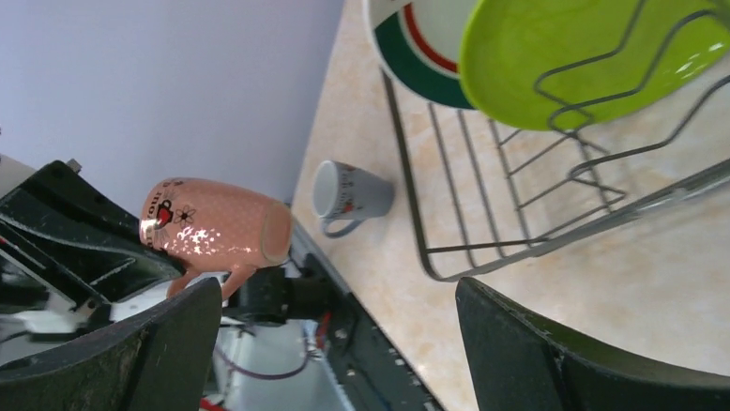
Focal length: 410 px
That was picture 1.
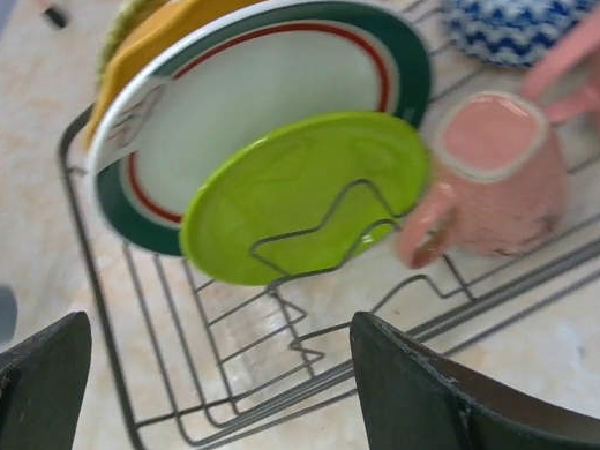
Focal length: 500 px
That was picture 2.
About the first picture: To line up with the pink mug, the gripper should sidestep left.
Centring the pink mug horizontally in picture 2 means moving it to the left.
